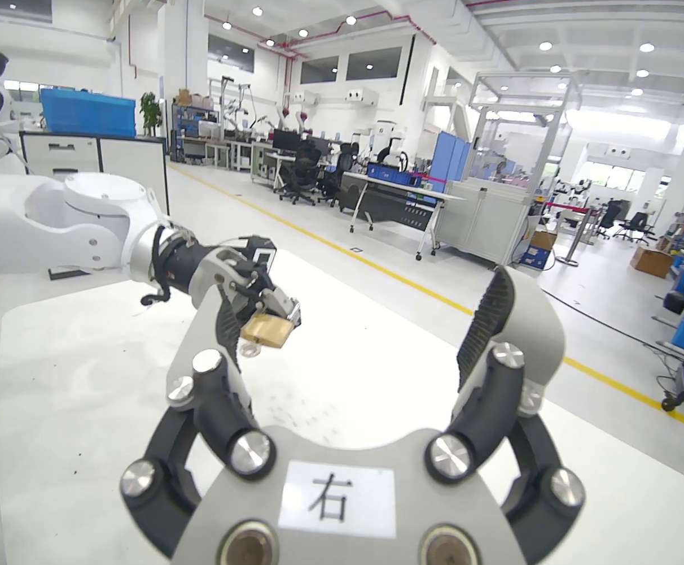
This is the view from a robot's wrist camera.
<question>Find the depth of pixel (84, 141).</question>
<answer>4.3 feet</answer>
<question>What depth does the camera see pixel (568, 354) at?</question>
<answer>5.4 feet</answer>
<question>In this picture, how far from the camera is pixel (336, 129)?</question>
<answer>18.9 feet</answer>
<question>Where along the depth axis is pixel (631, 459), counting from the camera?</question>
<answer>1.1 feet</answer>
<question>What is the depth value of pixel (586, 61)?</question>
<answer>13.2 feet</answer>
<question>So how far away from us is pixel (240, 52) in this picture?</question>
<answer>17.3 feet</answer>
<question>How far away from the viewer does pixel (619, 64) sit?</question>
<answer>12.4 feet</answer>
